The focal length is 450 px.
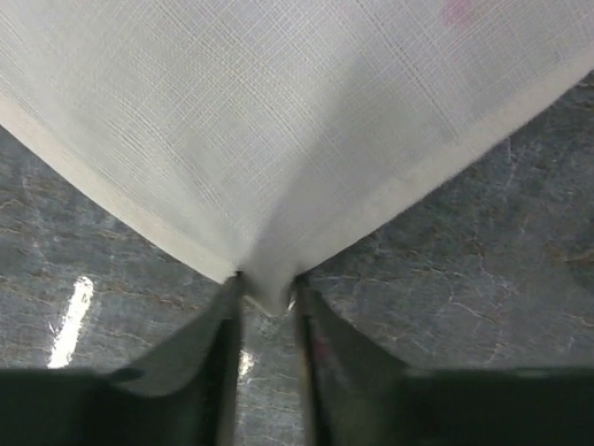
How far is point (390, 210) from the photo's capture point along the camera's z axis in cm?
13.9

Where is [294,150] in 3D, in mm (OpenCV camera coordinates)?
(-1, -21, 131)

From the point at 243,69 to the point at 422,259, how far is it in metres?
0.080

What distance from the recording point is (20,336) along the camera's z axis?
0.166 metres

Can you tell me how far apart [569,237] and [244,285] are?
0.103 meters

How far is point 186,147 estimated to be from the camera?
131 millimetres

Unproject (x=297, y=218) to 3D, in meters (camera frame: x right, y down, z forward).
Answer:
(0.000, -0.001, 0.140)

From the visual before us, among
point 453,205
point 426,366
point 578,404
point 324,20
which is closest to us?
point 578,404

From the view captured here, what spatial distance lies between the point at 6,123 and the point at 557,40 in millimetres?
157

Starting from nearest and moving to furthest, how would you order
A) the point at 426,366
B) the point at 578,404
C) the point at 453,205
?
the point at 578,404 → the point at 453,205 → the point at 426,366

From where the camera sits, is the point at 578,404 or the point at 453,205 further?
the point at 453,205

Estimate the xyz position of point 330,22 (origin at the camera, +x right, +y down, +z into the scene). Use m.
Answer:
(0.009, -0.052, 0.116)

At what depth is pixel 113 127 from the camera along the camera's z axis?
13.0 centimetres

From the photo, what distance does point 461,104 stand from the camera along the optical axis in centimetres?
12.4

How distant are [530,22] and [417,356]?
11.0cm

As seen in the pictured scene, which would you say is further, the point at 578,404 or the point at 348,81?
the point at 348,81

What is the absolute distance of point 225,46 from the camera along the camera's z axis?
0.394 feet

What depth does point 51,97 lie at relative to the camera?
12.8 centimetres

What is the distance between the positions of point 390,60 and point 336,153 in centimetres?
2.9

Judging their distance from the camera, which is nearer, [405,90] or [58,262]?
[405,90]

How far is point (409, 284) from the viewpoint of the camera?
15.0cm

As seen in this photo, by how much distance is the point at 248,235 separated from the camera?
0.143 meters

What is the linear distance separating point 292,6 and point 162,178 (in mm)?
62
